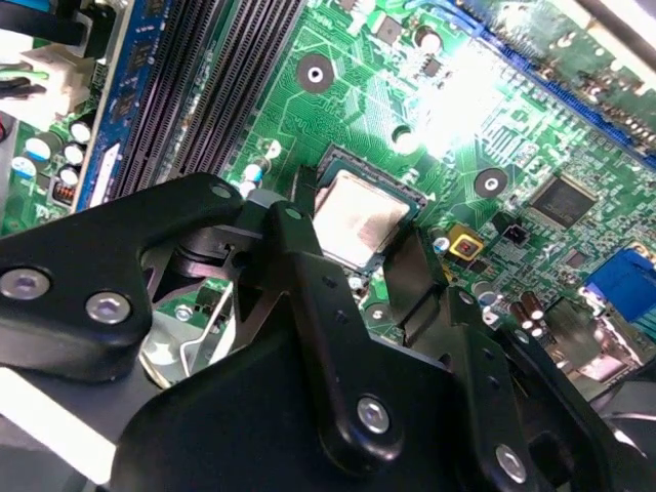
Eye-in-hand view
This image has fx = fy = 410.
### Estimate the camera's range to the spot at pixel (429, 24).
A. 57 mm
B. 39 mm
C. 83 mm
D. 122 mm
D

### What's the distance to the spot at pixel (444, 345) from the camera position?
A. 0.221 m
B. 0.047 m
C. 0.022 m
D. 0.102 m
D

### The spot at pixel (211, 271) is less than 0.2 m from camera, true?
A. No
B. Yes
B

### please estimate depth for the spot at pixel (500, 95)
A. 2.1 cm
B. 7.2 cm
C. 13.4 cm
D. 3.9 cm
C

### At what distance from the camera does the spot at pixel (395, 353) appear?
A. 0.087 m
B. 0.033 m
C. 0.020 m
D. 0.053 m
A

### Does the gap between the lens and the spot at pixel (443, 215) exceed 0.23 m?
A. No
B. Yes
A

